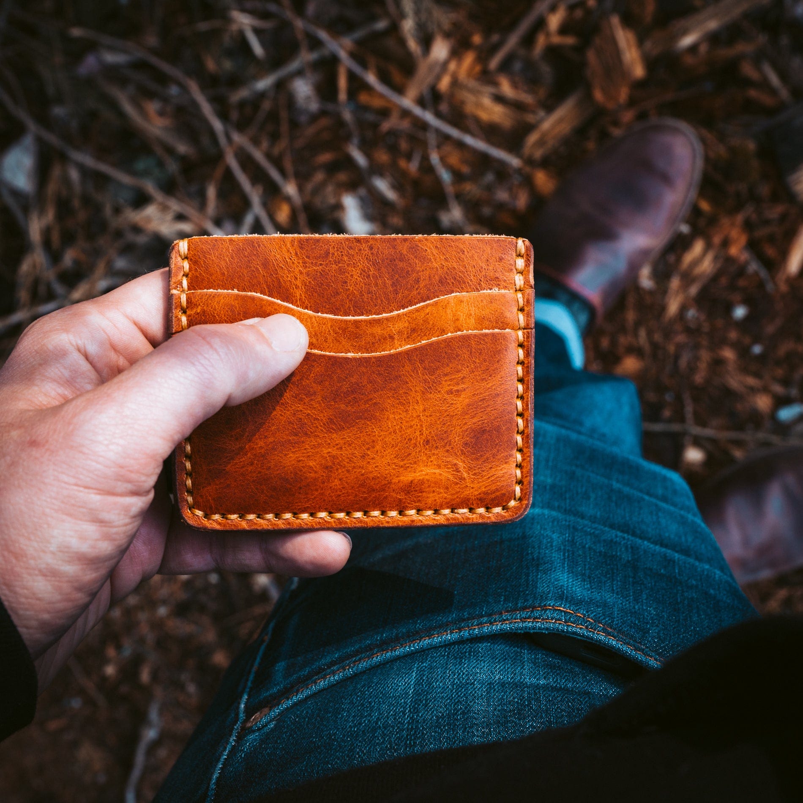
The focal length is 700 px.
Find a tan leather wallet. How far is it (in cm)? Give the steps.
Pixel: (366, 382)
Opposite edges: (180, 446), (530, 366)
Size in the image = √((530 - 180)² + (446 - 366)²) = 359 px
True size ≈ 11.6 cm
Depth = focal length · true size / size in the image = 700 · 11.6 / 359 = 22.6 cm
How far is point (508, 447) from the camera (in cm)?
23.2
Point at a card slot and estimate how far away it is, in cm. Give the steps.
Pixel: (372, 326)
Opposite edges: (187, 316), (531, 321)
Size in the image = √((531 - 187)² + (321 - 316)²) = 344 px
True size ≈ 11.0 cm
Depth = focal length · true size / size in the image = 700 · 11.0 / 344 = 22.4 cm
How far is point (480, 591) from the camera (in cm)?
24.1
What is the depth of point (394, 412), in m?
0.228
